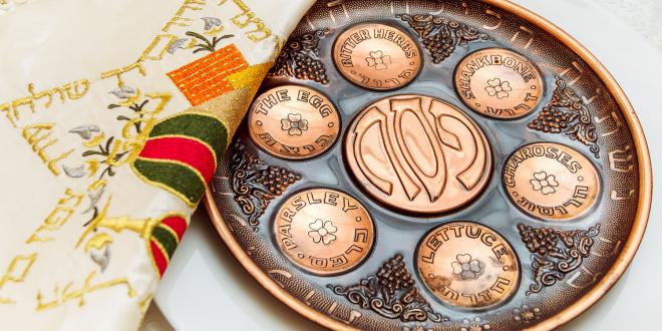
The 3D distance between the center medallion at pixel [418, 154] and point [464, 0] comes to 12.8 cm.
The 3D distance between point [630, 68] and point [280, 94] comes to 23.9 cm.
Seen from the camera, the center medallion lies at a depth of 59.1 cm.
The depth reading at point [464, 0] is 64.8 cm.
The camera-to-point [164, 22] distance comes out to 58.6 cm.
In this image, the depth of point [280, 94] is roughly 59.7 cm.
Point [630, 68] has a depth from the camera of 63.5 cm.
